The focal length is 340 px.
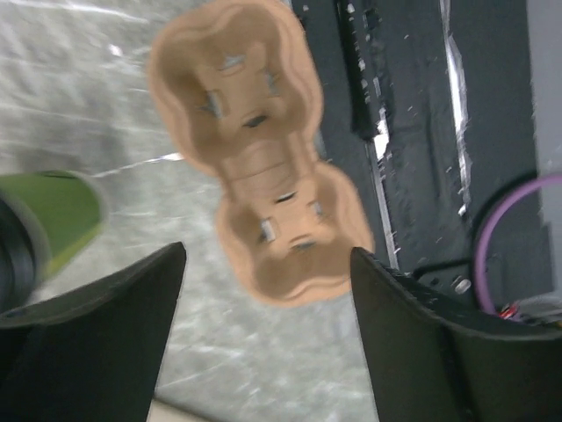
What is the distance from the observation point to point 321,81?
25.9cm

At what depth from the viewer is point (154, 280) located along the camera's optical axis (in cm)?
11.5

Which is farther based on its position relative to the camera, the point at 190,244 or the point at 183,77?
the point at 190,244

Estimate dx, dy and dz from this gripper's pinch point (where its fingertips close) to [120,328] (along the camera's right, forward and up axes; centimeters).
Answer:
(-3.7, -5.8, -1.3)

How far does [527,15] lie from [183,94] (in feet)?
0.80

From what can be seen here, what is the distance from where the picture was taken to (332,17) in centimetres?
24.6

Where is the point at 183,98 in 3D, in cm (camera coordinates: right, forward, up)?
(-6.5, 23.1, 7.7)

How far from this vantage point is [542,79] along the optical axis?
0.810 feet

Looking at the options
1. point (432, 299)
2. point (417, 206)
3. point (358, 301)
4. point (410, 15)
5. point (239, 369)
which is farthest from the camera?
point (239, 369)

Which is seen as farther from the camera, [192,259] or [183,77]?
[192,259]

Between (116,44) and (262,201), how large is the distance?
0.16 metres

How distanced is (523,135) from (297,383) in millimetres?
295

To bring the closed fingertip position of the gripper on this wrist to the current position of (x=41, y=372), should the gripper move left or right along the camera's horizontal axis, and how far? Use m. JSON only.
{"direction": "left", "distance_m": 0.037}

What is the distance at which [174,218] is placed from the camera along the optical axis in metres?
0.29

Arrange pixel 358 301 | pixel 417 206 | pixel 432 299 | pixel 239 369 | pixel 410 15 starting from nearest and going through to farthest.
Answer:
1. pixel 432 299
2. pixel 358 301
3. pixel 410 15
4. pixel 417 206
5. pixel 239 369

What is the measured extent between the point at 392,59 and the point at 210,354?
0.30 meters

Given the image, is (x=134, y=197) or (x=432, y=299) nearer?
(x=432, y=299)

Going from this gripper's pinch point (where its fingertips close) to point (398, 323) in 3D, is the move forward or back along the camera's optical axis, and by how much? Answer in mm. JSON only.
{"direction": "back", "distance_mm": 59}

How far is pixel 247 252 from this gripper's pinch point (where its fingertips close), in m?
0.11

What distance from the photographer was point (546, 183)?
0.26 meters

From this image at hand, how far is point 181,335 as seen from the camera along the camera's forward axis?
328 mm

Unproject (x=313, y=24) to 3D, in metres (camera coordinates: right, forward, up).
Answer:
(0.025, 0.248, 0.137)

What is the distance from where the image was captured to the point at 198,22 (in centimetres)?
20.8

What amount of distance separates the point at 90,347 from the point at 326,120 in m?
0.23

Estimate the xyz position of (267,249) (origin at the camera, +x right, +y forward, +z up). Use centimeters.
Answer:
(-1.0, 28.8, -3.0)

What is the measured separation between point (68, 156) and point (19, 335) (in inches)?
10.59

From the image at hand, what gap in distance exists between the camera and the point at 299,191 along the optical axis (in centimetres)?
28.1
